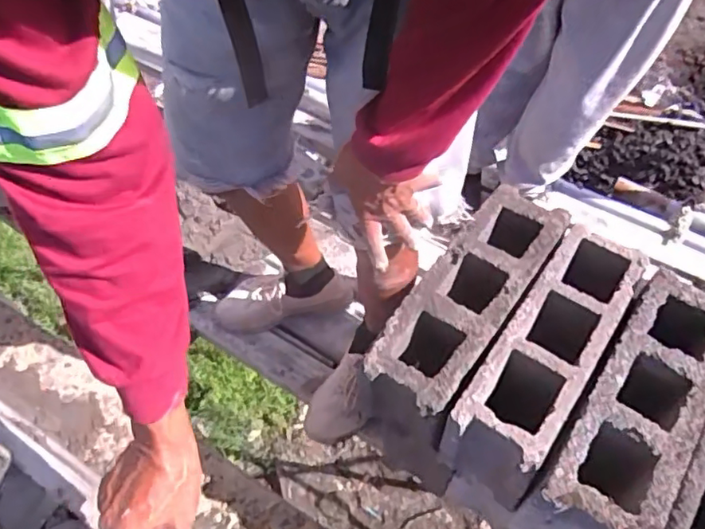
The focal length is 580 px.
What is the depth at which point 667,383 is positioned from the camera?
0.791 meters

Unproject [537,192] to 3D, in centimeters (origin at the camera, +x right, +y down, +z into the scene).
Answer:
(43.0, -16.8, 134.7)

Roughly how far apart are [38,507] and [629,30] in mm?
1087

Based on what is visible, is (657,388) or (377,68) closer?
(377,68)

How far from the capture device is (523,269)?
2.908ft

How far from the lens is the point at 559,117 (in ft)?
3.735

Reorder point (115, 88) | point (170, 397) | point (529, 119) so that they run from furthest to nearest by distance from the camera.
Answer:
point (529, 119) → point (170, 397) → point (115, 88)

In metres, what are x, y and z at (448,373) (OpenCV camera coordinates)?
(0.132, 0.149, 0.795)

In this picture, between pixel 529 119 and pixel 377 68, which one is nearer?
pixel 377 68

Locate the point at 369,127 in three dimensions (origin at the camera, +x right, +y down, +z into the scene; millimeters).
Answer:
(16, -135, 570)

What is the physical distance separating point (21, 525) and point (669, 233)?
148.5 centimetres

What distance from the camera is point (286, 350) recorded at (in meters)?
1.257

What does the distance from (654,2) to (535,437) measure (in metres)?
0.671

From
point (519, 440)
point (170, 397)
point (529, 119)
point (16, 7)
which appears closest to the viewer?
point (16, 7)

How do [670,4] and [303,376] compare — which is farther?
[303,376]

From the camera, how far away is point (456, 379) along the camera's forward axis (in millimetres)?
790

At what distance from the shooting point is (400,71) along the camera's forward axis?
508mm

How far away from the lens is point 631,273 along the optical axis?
2.918ft

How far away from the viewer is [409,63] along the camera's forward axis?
485mm

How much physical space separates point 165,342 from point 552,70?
0.897 m

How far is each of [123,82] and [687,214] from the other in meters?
1.528

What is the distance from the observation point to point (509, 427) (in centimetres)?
74.9

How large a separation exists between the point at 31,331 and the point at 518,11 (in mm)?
1448
